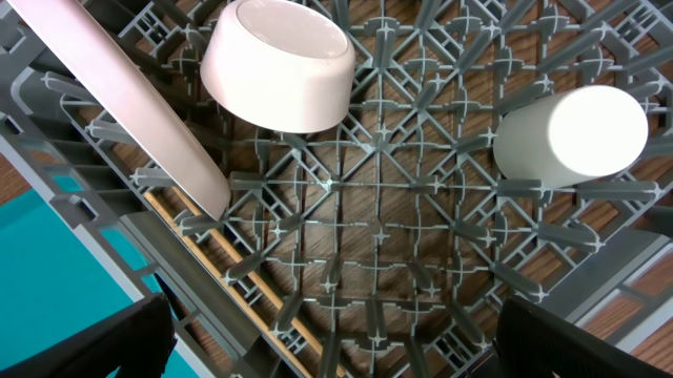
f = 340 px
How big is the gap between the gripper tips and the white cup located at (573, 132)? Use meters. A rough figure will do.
About 0.20 meters.
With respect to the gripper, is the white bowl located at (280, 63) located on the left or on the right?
Left, judging by the image.
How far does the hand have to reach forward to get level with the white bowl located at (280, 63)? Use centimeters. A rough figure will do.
The white bowl located at (280, 63) is 16 centimeters ahead.
